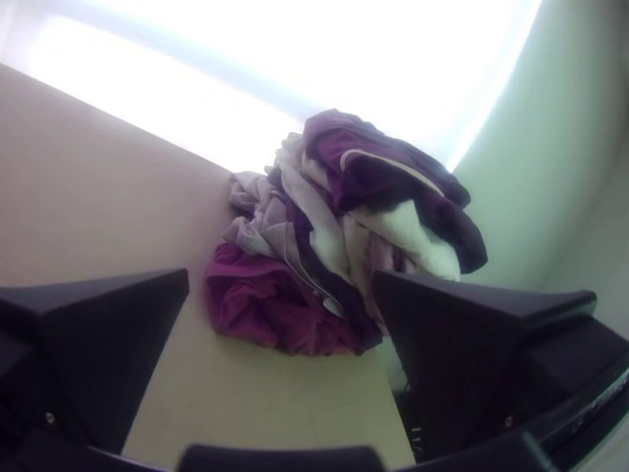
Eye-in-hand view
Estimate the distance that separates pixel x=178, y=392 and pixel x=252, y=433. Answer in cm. 6.0 cm
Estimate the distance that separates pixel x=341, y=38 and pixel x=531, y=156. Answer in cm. 73.4 cm
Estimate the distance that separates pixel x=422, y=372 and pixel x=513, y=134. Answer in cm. 94.1 cm
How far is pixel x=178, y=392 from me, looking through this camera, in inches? 6.9 in
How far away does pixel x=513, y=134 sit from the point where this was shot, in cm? 73.6 cm
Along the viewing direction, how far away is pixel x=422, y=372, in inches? 3.1 in
